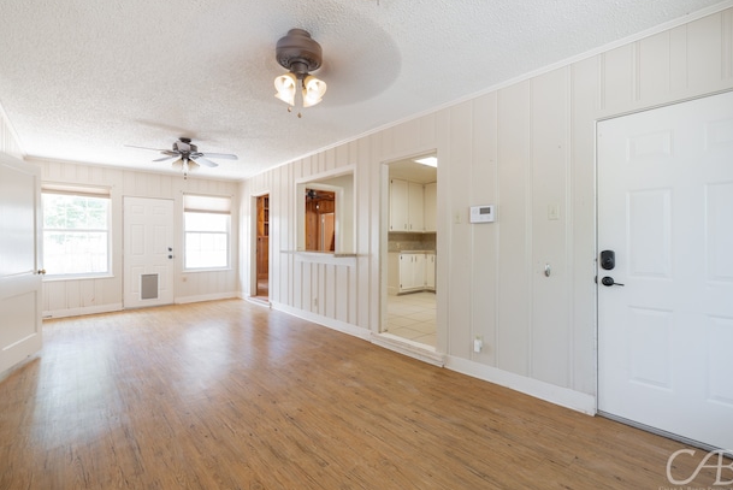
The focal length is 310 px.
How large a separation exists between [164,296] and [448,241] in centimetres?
598

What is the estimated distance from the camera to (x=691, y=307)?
204 cm

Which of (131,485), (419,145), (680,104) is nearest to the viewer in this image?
(131,485)

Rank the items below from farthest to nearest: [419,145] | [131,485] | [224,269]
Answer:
[224,269], [419,145], [131,485]

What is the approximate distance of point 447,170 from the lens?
324 centimetres

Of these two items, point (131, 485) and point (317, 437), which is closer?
point (131, 485)

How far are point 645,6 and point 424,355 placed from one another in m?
3.22

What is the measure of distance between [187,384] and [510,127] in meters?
3.72

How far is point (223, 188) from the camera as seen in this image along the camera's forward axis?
7193 mm

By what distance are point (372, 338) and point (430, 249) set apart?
4185mm

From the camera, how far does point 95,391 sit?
272cm

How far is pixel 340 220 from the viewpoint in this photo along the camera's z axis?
638 centimetres

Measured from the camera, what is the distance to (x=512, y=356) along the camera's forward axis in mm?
2781

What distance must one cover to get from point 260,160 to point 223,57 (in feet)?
10.6

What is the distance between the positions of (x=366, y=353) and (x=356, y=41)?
10.0 ft

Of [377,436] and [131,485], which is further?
[377,436]

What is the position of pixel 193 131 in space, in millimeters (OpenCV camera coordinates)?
(-2227, -1457, 4017)

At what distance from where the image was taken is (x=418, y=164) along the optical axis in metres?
5.83

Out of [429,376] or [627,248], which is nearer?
[627,248]

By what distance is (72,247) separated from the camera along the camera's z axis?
556 centimetres

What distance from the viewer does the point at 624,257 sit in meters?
2.28

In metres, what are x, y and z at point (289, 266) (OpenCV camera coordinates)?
(-1.38, 0.38, 5.63)

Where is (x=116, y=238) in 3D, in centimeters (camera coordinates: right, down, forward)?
(-472, -12, 591)
